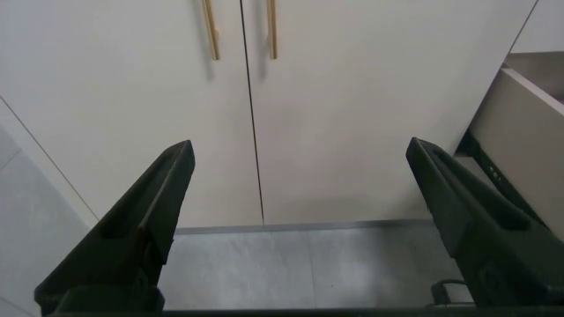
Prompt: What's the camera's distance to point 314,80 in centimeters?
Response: 46.4 centimetres.

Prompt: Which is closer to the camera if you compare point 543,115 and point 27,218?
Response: Point 543,115.

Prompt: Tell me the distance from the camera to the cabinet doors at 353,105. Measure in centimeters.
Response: 50.3 centimetres.

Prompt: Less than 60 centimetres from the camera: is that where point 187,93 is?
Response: Yep.

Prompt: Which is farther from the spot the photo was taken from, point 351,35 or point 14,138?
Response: Point 14,138.

